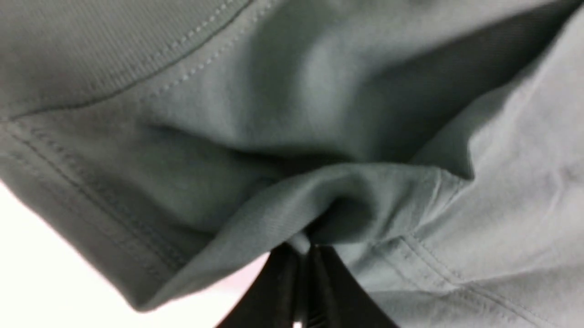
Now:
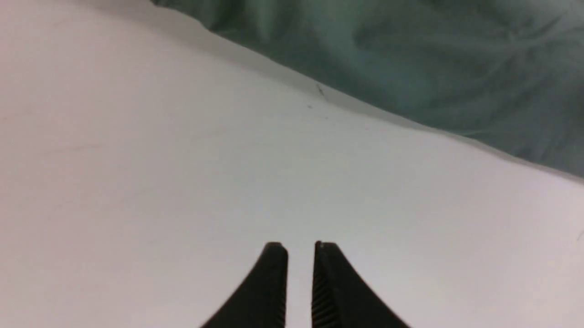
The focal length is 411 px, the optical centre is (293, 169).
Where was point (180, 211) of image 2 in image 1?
out of view
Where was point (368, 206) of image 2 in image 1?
out of view
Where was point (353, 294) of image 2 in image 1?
on the gripper
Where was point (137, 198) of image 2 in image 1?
out of view
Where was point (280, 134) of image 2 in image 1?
out of view
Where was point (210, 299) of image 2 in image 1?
out of view
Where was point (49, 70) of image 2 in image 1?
out of view
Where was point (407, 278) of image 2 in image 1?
out of view
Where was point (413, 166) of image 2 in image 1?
out of view
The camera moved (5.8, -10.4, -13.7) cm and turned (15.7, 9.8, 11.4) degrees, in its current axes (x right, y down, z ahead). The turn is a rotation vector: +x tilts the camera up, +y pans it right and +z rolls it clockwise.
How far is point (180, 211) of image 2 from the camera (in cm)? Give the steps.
In image 1: out of view, so can't triangulate
Depth by eye ≈ 23.5 cm
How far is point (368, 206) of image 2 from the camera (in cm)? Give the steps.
In image 1: out of view, so can't triangulate
Depth by eye ≈ 29.3 cm
